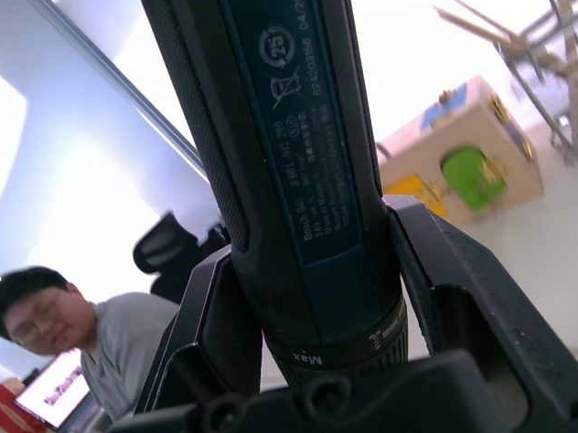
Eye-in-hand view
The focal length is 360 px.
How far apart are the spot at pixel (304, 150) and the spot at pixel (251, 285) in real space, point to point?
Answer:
Roughly 3.1 cm
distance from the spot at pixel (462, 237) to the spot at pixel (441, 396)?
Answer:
Roughly 3.3 cm
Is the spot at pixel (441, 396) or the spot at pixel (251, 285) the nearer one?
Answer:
The spot at pixel (441, 396)
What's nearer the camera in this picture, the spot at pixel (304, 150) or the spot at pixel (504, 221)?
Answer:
The spot at pixel (304, 150)
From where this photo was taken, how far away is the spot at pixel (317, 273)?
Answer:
Roughly 7.0 cm
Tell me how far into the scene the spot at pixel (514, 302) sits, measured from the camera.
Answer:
Roughly 5.7 cm
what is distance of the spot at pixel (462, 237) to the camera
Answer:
Roughly 6.8 cm
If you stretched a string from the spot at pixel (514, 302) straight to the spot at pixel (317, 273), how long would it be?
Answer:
Roughly 3.3 cm
